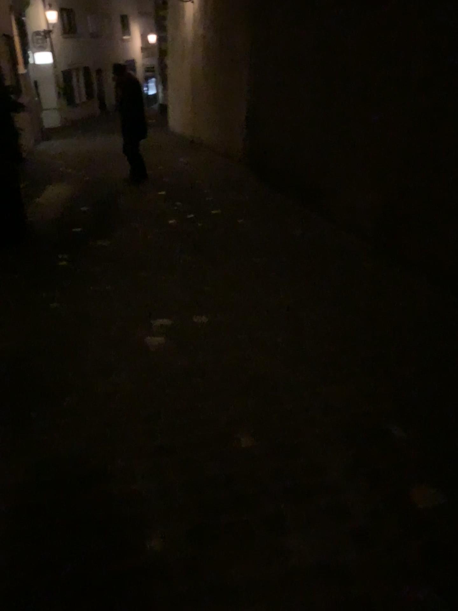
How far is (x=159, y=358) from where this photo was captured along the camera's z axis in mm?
2627

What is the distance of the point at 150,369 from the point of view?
2.52 meters

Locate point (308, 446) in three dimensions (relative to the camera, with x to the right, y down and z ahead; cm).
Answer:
(31, 57, 198)

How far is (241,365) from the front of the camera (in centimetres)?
255

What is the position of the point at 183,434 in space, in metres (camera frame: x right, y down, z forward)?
(-0.18, 0.55, 2.05)

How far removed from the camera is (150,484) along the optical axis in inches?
70.2

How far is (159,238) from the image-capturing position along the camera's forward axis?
4516 millimetres

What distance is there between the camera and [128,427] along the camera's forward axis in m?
2.09

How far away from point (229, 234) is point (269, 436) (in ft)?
9.49

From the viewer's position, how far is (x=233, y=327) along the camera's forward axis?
294cm

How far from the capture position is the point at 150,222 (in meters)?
4.95

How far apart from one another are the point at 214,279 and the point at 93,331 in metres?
1.05

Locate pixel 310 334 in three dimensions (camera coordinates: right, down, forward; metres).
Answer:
(0.46, 0.20, 2.82)

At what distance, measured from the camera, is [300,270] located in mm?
3742
